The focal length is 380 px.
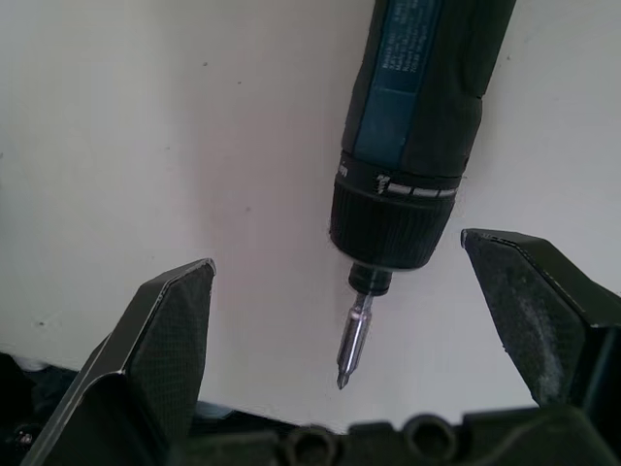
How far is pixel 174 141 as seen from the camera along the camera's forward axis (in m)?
0.16

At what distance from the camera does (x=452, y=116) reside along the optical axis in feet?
0.34

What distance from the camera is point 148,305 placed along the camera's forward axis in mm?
72

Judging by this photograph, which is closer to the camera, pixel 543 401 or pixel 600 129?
pixel 543 401

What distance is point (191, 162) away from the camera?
164 millimetres

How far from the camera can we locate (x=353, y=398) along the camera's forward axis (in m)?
0.17

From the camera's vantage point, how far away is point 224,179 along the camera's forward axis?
162mm

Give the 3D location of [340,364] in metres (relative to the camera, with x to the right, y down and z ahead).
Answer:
(0.010, 0.047, 0.135)

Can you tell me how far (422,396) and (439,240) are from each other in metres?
0.07

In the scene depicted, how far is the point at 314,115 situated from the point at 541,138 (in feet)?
0.26

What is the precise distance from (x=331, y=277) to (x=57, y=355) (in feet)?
0.62

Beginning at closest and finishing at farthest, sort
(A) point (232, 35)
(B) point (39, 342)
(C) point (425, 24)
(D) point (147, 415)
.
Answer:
(D) point (147, 415), (C) point (425, 24), (A) point (232, 35), (B) point (39, 342)

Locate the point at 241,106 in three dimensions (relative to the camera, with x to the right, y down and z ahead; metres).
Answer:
(-0.028, -0.050, 0.149)

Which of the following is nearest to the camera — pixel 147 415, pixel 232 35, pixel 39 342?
pixel 147 415

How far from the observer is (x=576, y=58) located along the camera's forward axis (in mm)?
115

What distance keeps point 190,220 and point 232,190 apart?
1.07 inches

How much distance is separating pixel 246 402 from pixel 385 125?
0.16 meters

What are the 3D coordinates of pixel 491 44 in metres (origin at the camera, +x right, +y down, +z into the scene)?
(0.048, -0.050, 0.100)

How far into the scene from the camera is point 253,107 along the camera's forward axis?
0.15 metres

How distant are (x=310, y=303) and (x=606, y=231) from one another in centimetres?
11.2

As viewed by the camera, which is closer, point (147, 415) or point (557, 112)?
point (147, 415)

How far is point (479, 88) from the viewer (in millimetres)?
105

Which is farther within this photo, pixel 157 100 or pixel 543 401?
pixel 157 100
